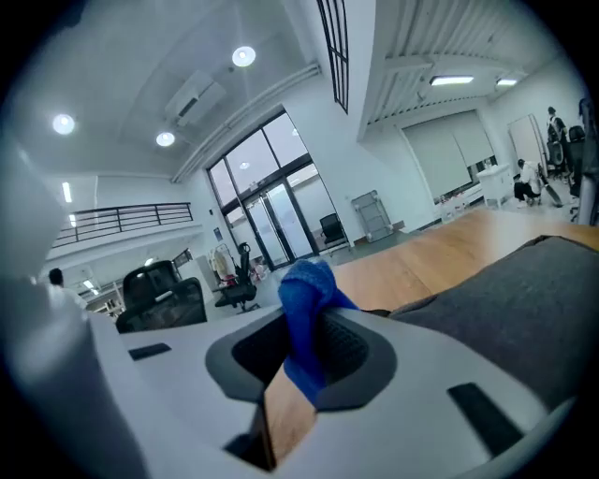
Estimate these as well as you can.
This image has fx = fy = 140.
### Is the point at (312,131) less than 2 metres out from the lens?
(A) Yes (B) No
B

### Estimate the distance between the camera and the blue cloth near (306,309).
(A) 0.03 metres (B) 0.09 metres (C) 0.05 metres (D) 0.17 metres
B

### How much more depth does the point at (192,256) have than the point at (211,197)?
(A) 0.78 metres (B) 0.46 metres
A

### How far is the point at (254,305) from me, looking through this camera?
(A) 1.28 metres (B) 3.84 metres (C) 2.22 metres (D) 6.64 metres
C

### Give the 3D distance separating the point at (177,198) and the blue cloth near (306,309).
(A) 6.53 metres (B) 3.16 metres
A

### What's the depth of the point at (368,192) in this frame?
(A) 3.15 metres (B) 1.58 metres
A

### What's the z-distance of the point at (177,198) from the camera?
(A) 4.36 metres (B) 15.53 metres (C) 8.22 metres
A

